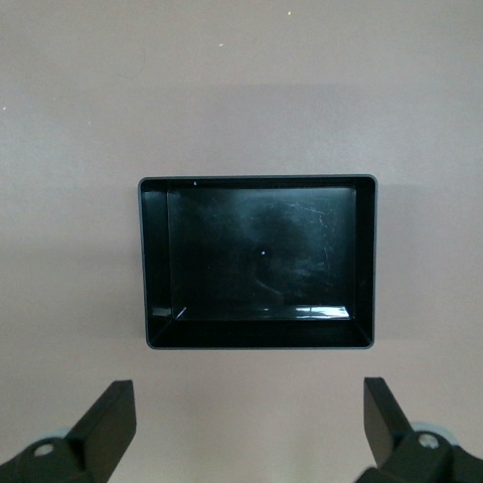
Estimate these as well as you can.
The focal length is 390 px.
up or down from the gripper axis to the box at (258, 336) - Down.
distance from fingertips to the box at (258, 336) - 42.6 centimeters.
